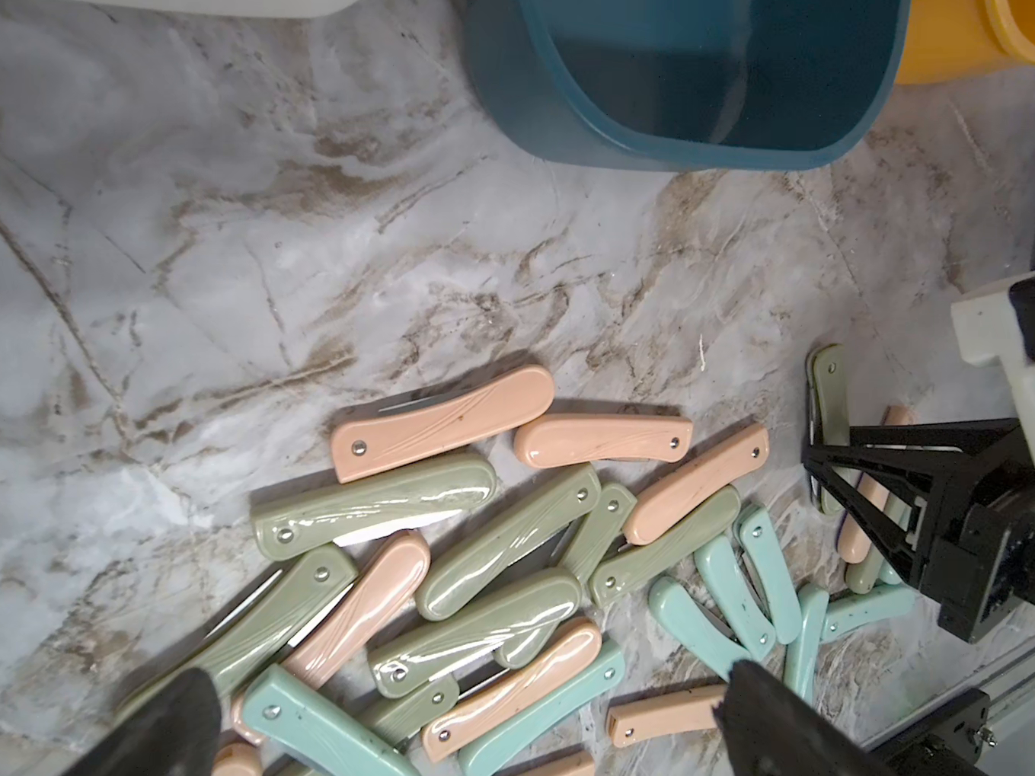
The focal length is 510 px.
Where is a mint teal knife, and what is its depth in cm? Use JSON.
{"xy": [496, 748], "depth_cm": 24.6}
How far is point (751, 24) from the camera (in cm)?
23.7
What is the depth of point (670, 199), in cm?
24.3
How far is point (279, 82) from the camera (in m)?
0.175
